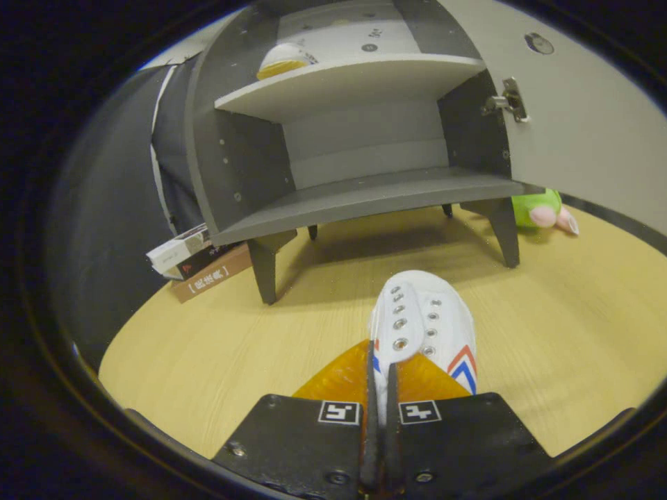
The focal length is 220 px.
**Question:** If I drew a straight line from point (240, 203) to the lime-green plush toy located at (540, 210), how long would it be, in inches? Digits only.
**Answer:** 18.8

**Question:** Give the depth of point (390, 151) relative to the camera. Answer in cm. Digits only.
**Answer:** 42.1

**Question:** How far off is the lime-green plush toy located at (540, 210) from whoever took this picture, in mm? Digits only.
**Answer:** 249

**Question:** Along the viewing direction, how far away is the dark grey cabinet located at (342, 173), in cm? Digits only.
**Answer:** 45.8

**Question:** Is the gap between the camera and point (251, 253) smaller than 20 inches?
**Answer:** Yep.

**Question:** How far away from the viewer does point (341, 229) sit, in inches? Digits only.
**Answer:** 21.9

